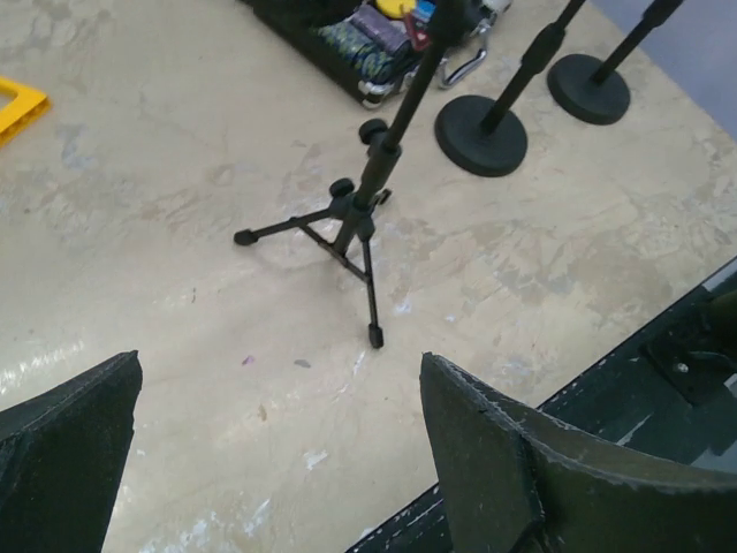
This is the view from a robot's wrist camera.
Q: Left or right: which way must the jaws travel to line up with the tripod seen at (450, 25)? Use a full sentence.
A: To grasp the tripod seen at (450, 25), the jaws have to slide right.
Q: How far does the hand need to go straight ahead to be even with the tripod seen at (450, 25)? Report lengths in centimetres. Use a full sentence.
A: The gripper's remaining advance to be level with the tripod seen at (450, 25) is 16.4cm.
